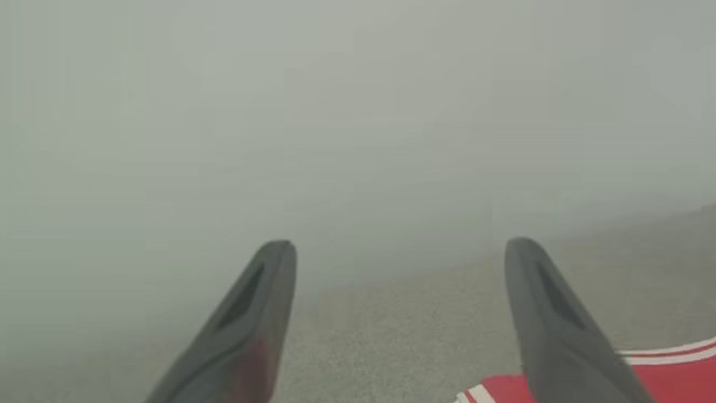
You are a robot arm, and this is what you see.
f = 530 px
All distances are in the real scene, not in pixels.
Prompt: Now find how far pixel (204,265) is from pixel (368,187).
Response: About 7.9 in

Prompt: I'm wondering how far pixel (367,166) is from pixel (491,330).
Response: About 10.8 in

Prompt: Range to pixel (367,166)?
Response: About 24.1 in

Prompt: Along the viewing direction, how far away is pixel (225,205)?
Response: About 23.2 in

